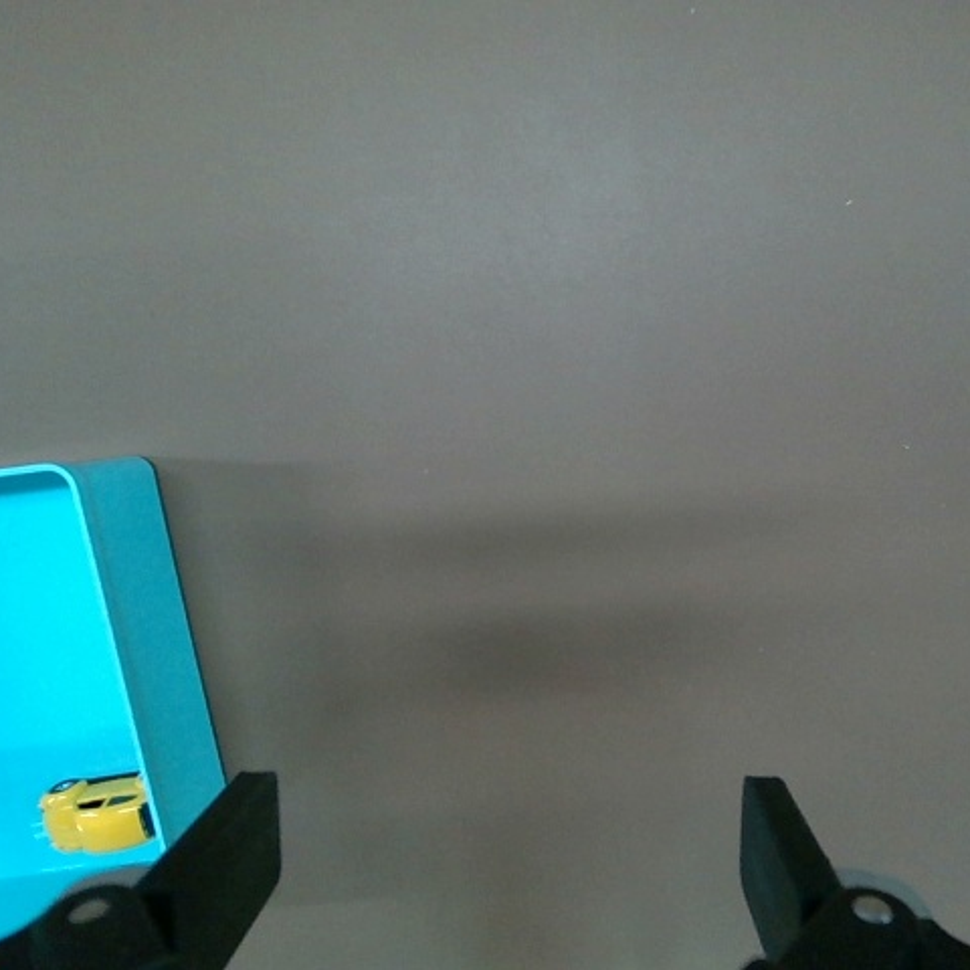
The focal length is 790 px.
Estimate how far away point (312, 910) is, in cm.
59.8
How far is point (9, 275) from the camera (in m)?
0.510
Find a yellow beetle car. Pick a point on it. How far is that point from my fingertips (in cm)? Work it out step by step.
Where the fingertips would meet: pixel (514, 789), depth ≈ 16.4 cm
Yellow beetle car: pixel (87, 813), depth ≈ 53.0 cm
Ahead = object depth - fingertip depth = 53.0 - 16.4 = 36.6 cm
Right of the fingertips ≈ -31.5 cm
Down from the fingertips ≈ 15.6 cm
Distance = sqrt(ahead^2 + right^2 + down^2) = sqrt(36.6^2 + (-31.5)^2 + 15.6^2) = 50.7 cm
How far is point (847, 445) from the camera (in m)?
0.535
